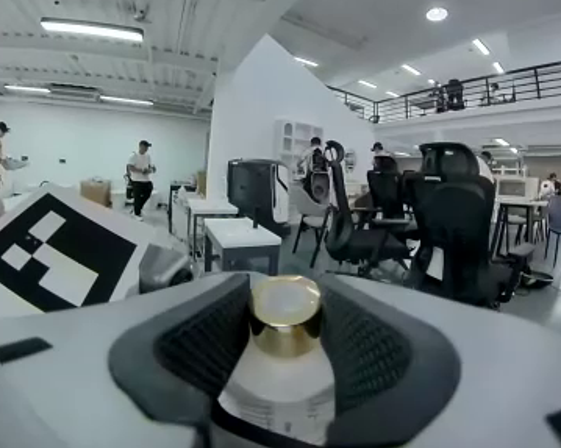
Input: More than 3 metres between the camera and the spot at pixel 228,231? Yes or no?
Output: No.
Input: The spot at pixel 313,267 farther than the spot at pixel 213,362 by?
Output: 2.24 metres.
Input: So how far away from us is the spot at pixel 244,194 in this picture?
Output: 2.87 metres.
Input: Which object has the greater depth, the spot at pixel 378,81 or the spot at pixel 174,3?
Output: The spot at pixel 378,81.
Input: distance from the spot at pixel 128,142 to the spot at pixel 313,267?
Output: 4.96 metres.
